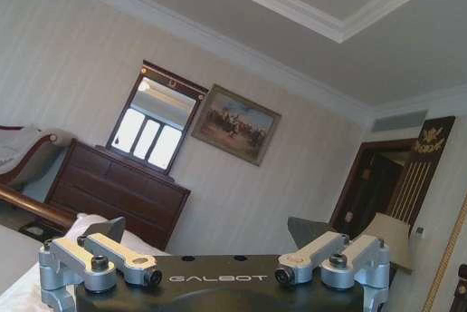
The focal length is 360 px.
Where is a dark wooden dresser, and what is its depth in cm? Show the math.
Location: (102, 183)
Opposite edges: (59, 169), (176, 220)
Span in the image = √((176 − 59)² + (220 − 169)²) = 128 px
Physical span ≈ 113.8 cm
Distance from the camera = focal length × physical span / span in the image = 360 × 113.8 / 128 = 320.1 cm
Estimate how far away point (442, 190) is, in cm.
257.2
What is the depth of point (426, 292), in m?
2.321
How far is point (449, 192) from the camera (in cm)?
250.3
